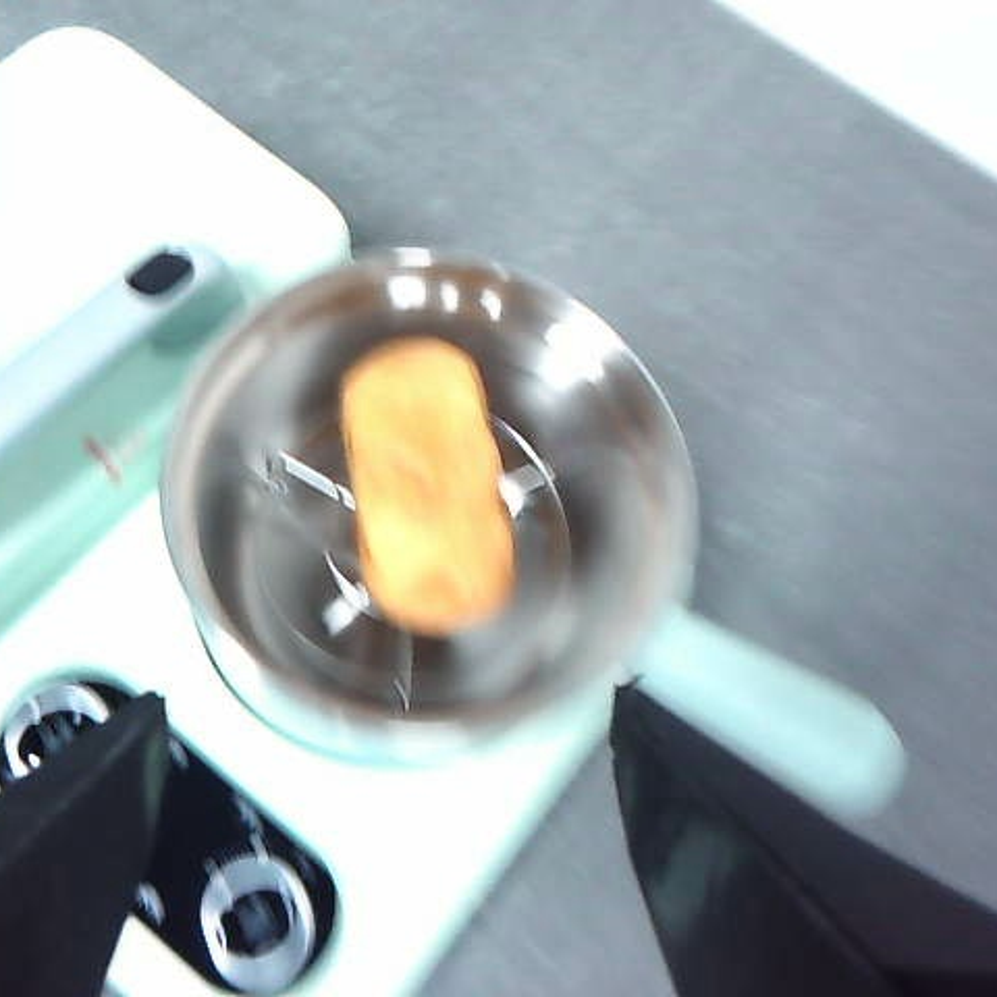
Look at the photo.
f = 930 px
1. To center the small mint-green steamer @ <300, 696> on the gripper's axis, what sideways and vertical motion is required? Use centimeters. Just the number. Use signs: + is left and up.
(2.3, -6.4)
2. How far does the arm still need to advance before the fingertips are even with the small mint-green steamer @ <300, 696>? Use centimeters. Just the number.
10.2
